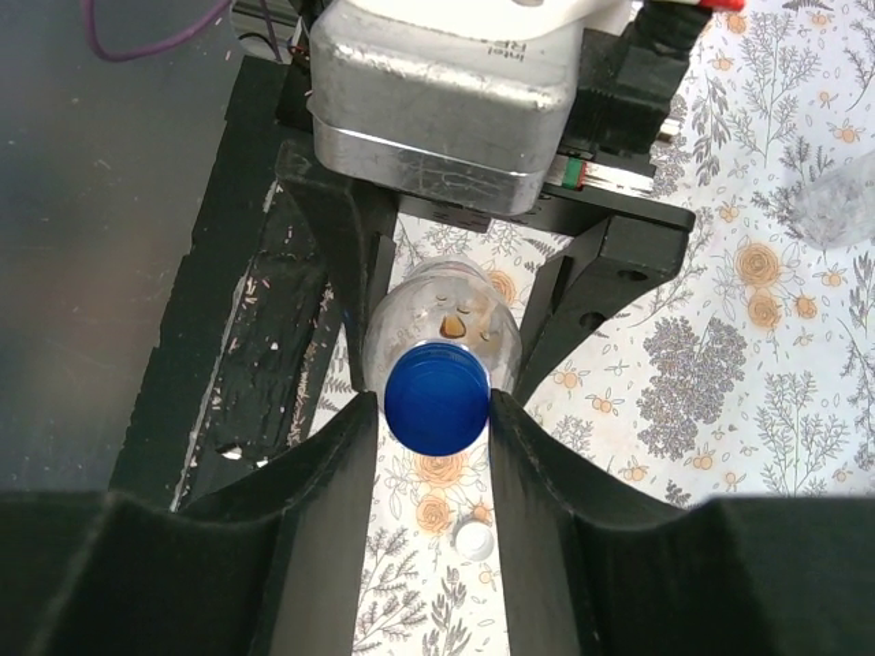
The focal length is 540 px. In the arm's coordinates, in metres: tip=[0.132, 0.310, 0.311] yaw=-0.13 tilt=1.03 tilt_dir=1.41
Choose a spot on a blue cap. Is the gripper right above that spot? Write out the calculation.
Blue cap: pixel (439, 383)
Going straight down, the gripper lands at: (433, 403)
Offset right in the image: about 0.001 m
Offset up in the image: about 0.005 m
Image right, in the arm's axes = (cos(yaw), sin(yaw)) = (cos(-0.13), sin(-0.13)) = (0.992, -0.130)
Image up, in the arm's axes = (-sin(yaw), cos(yaw)) = (0.130, 0.992)
Move = offset right * image right + offset up * image up = 0.001 * (0.992, -0.130) + 0.005 * (0.130, 0.992) = (0.002, 0.005) m
Goal = tip + move = (0.132, 0.310) + (0.002, 0.005) = (0.134, 0.315) m
Distance to move = sqrt(0.002^2 + 0.005^2) = 0.005 m
Lined up (within 0.02 m)? 0.005 < 0.02, so yes
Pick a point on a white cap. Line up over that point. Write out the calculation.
White cap: pixel (475, 540)
Going straight down, the gripper lands at: (433, 403)
Offset right in the image: about 0.048 m
Offset up in the image: about -0.099 m
Image right, in the arm's axes = (cos(yaw), sin(yaw)) = (cos(-0.13), sin(-0.13)) = (0.992, -0.130)
Image up, in the arm's axes = (-sin(yaw), cos(yaw)) = (0.130, 0.992)
Move = offset right * image right + offset up * image up = 0.048 * (0.992, -0.130) + (-0.099) * (0.130, 0.992) = (0.035, -0.104) m
Goal = tip + move = (0.132, 0.310) + (0.035, -0.104) = (0.167, 0.206) m
Distance to move = sqrt(0.035^2 + (-0.104)^2) = 0.110 m
Lined up before moving (within 0.02 m)? 0.110 >= 0.02, so no
